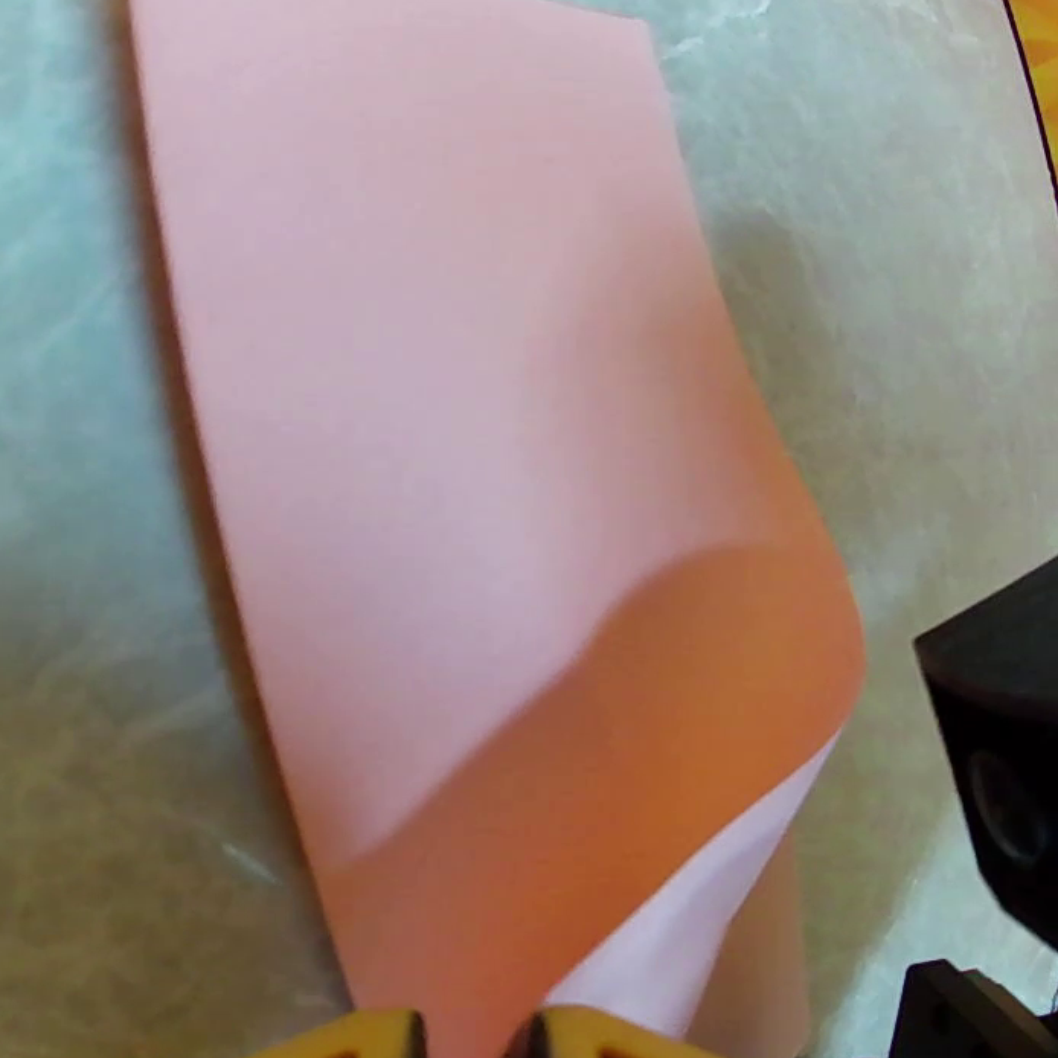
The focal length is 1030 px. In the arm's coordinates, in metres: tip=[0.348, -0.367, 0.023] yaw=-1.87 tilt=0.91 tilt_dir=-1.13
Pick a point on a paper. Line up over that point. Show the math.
Paper: at (421, 310)
Going straight down, the gripper lands at: (326, 968)
Gap right in the image ≈ 0.012 m
Gap up in the image ≈ 0.071 m
Image right, in the arm's axes = (cos(yaw), sin(yaw)) = (cos(-1.87), sin(-1.87)) = (-0.295, -0.956)
Image up, in the arm's axes = (-sin(yaw), cos(yaw)) = (0.956, -0.295)
Move = gap right × image right + gap up × image up = 0.012 × (-0.295, -0.956) + 0.071 × (0.956, -0.295) = (0.064, -0.032) m
Goal = tip + move = (0.348, -0.367) + (0.064, -0.032) = (0.412, -0.399) m
Distance to move = √(0.064² + (-0.032)²) = 0.072 m
Lined up before the move (within 0.02 m)? 0.072 ≥ 0.02, so no
